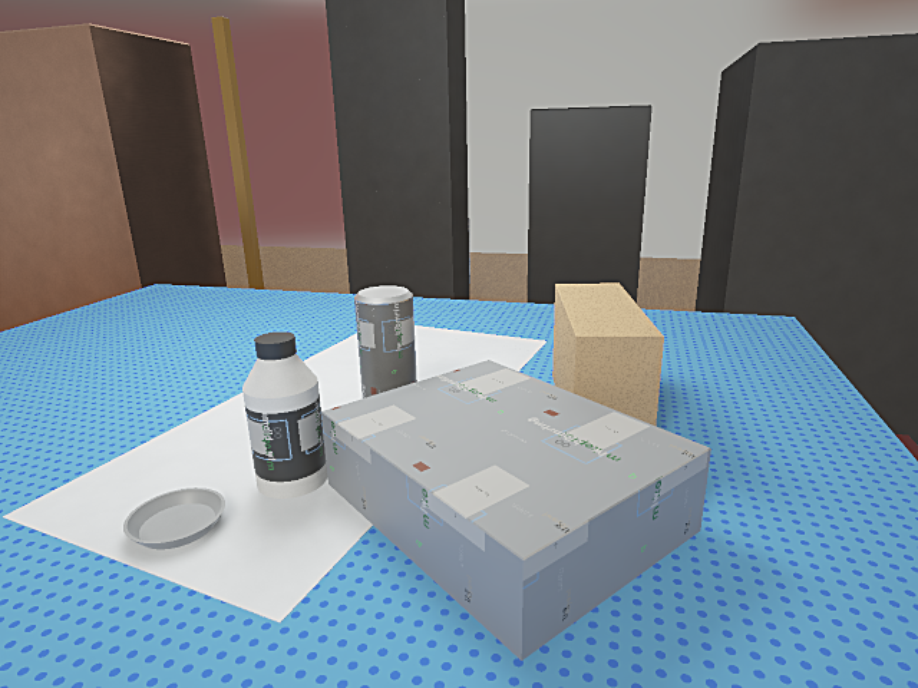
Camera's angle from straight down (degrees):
71
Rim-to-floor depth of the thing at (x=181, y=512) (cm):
1
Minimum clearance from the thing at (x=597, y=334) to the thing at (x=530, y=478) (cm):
1
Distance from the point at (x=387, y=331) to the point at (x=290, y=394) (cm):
12
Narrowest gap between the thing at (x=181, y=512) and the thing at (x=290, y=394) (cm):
3
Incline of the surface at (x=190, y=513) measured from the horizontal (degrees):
0
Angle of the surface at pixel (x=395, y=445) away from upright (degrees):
90
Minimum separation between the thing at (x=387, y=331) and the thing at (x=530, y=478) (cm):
3
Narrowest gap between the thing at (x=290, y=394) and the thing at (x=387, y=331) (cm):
7
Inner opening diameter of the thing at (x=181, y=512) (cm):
6
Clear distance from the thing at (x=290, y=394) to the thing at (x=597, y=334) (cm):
21
